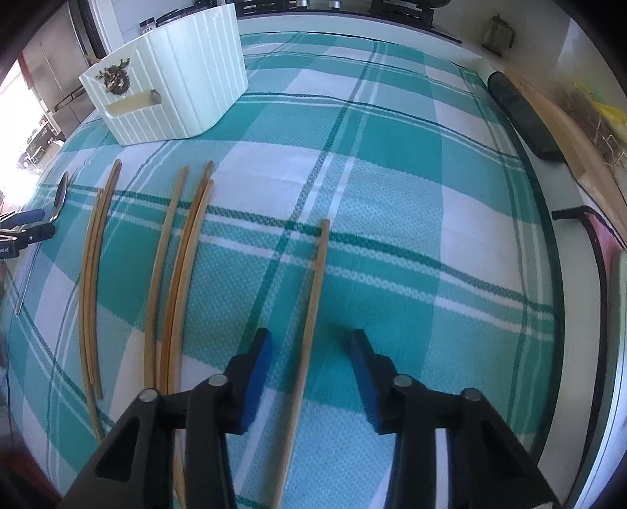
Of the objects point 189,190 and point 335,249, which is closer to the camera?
point 335,249

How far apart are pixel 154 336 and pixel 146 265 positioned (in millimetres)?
52

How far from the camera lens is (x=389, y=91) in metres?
0.22

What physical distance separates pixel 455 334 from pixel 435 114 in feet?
0.78

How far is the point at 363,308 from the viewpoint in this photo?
0.426 ft

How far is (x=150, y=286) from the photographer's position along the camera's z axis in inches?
5.40

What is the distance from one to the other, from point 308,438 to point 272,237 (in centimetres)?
11.9

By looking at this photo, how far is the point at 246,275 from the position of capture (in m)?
0.14

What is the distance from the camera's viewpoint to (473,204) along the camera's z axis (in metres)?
0.16

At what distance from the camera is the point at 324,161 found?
17.2 cm

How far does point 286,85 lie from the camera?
22.7cm

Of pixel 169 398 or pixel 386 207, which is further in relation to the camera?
pixel 386 207

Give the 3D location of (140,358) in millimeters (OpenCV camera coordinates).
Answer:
(-109, 56, 119)

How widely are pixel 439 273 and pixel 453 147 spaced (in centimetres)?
14.4

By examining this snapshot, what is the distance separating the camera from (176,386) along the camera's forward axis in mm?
112

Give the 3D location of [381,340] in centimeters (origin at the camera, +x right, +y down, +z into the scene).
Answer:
(3.9, 3.8, 12.3)

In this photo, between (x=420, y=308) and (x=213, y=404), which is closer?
(x=213, y=404)
